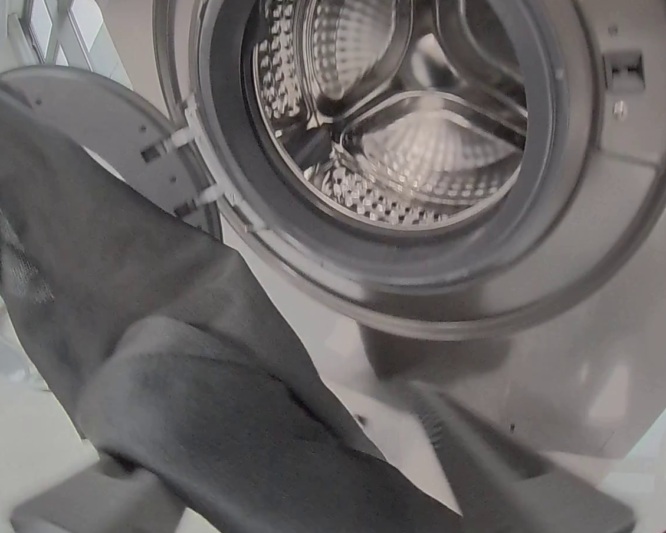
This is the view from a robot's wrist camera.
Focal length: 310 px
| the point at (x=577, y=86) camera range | 5 in. |
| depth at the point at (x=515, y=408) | 12 in. |
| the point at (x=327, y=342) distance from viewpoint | 18 in. |
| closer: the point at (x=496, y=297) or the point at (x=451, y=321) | The point at (x=496, y=297). |
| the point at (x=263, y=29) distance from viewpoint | 10 in. |
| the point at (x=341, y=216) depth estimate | 14 in. |
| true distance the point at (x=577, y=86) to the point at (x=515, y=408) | 13 in. |
